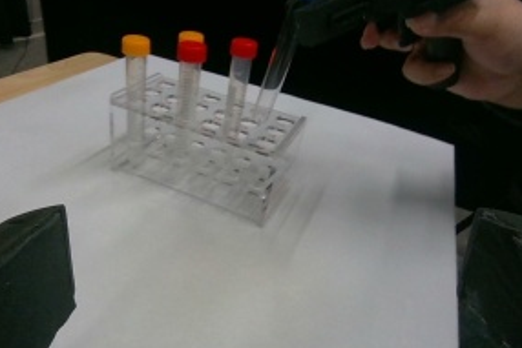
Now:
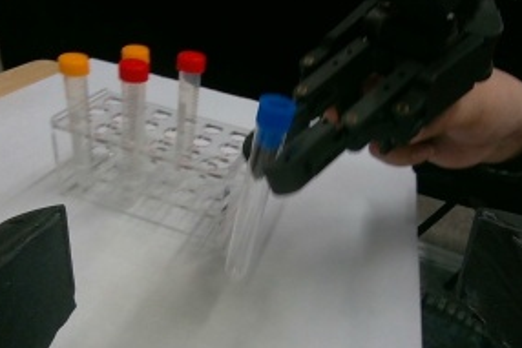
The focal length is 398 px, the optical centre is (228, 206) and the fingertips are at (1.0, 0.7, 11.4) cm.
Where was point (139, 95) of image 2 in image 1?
[191, 80]
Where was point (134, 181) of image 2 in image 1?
[183, 158]
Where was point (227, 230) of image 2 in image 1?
[270, 207]
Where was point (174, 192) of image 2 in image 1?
[220, 170]
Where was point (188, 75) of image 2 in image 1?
[240, 60]
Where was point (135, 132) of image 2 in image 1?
[188, 112]
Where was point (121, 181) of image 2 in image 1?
[171, 158]
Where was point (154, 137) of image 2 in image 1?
[204, 118]
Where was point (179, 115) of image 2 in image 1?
[228, 99]
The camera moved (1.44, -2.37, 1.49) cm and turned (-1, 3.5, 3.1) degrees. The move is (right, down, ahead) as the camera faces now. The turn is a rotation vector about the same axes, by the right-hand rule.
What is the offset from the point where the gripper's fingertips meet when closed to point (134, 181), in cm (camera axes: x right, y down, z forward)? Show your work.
In image 1: (183, 158)
Lens distortion: small
Without the rotation = (183, 158) rotated by (1, -3.5, -3.1) degrees = (155, 154)
Disparity in y = 154 − 181 = -27 px
Pixels from centre = 154 − 206 = -52 px
Depth = (focal length × move down − pixels from centre × move ahead) / disparity = (398 × (-2.37) − (-52) × 1.49) / (-27) = (-943.26 − (-77.48)) / (-27) = -865.78 / (-27) = 32.1 cm
Right of the camera = (x − centre x) × depth / focal length = (134 − 228) × 32.1 / 398 = -7.6 cm
Down from the camera = (y − centre y) × depth / focal length = (181 − 206) × 32.1 / 398 = -2.0 cm
From the fingertips = (right, down, depth) − fingertips = (-7.6, -2.0, 32.1) − (1.0, 0.7, 11.4) = (-8.6, -2.7, 20.7) cm
Between the fingers? no
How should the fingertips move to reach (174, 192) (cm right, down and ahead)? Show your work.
In image 1: (220, 170)
Lens distortion: small
Without the rotation = (220, 170) rotated by (1, -3.5, -3.1) degrees = (193, 164)
Disparity in y = 164 − 192 = -28 px
Pixels from centre = 164 − 206 = -42 px
Depth = (focal length × move down − pixels from centre × move ahead) / disparity = (398 × (-2.37) − (-42) × 1.49) / (-28) = (-943.26 − (-62.58)) / (-28) = -880.68 / (-28) = 31.5 cm
Right of the camera = (x − centre x) × depth / focal length = (174 − 228) × 31.5 / 398 = -4.3 cm
Down from the camera = (y − centre y) × depth / focal length = (192 − 206) × 31.5 / 398 = -1.1 cm
From the fingertips = (right, down, depth) − fingertips = (-4.3, -1.1, 31.5) − (1.0, 0.7, 11.4) = (-5.3, -1.8, 20.1) cm
Between the fingers? no
